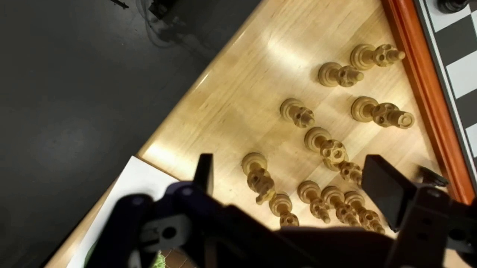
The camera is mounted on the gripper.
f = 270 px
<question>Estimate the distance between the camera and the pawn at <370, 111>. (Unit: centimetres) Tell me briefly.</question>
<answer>Approximately 30 cm.</answer>
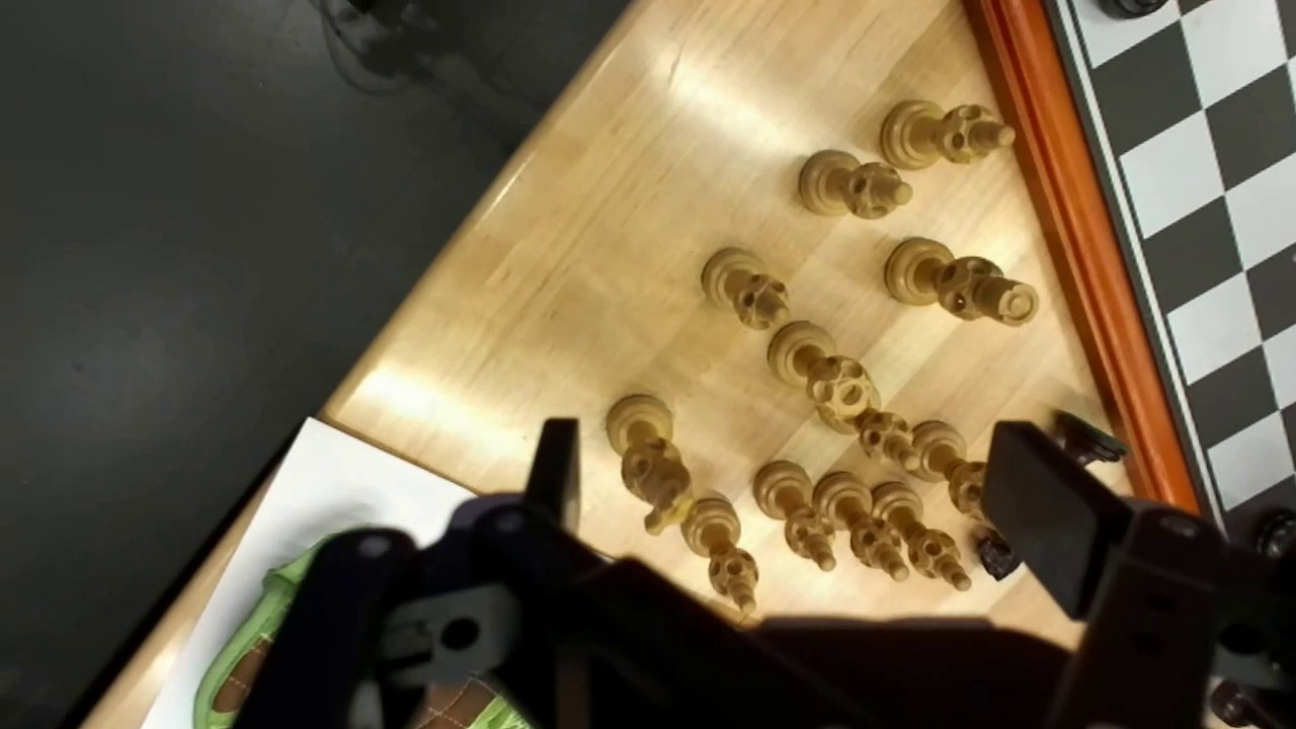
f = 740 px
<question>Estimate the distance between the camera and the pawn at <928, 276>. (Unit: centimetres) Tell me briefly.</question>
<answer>Approximately 32 cm.</answer>
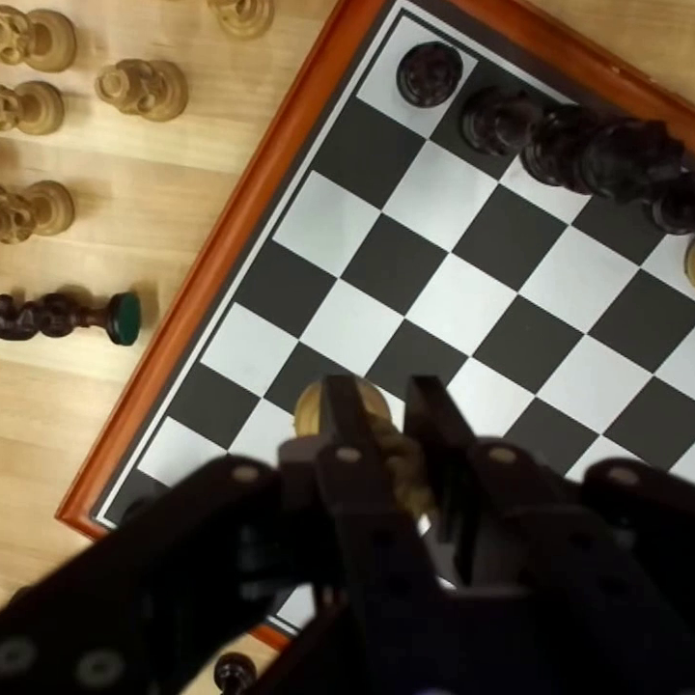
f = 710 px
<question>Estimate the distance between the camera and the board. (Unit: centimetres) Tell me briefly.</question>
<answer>Approximately 35 cm.</answer>
